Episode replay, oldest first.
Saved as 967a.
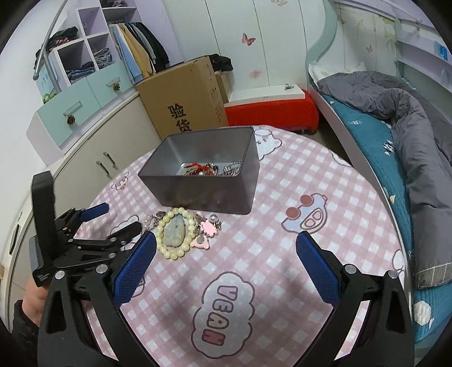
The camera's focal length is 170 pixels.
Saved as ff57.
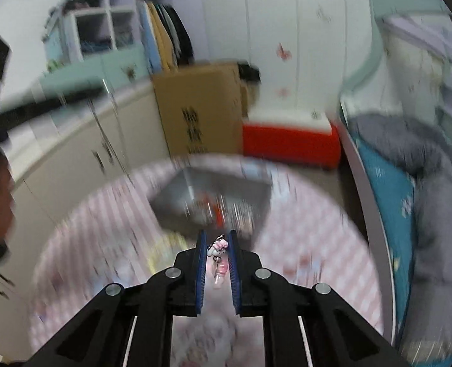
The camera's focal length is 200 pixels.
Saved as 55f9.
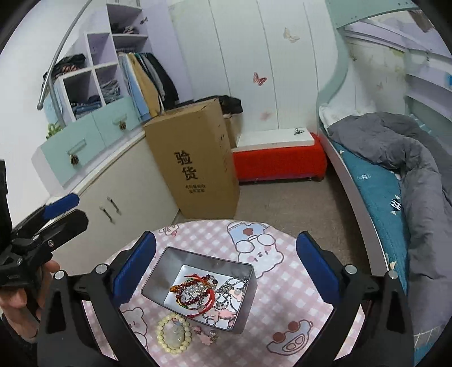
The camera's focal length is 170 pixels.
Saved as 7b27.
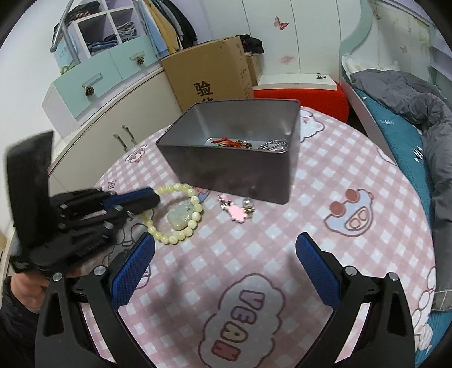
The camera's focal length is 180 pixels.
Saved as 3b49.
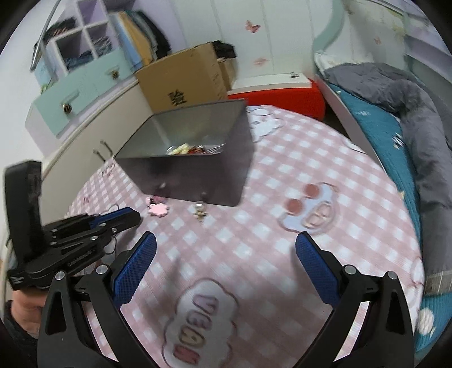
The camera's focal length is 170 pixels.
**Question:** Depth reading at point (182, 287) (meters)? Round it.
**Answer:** 0.13

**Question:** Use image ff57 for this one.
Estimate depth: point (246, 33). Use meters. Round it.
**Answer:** 1.21

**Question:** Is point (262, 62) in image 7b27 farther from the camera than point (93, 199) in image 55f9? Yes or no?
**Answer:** Yes.

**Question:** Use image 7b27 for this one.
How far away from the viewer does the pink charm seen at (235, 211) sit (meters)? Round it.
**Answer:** 0.17

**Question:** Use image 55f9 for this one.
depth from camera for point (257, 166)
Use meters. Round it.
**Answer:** 1.40

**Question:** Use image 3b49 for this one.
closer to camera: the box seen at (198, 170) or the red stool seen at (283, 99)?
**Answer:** box

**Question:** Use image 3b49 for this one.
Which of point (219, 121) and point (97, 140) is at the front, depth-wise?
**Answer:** point (219, 121)

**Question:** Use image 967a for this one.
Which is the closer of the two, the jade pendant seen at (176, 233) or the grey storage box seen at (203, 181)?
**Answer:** grey storage box

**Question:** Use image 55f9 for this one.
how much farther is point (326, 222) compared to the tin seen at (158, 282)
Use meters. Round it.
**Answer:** 0.82

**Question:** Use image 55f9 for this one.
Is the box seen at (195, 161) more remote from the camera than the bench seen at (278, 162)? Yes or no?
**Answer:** No.

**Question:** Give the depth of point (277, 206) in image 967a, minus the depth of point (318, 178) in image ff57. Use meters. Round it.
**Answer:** -1.20

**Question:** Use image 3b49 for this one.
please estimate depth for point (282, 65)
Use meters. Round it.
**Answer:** 1.23

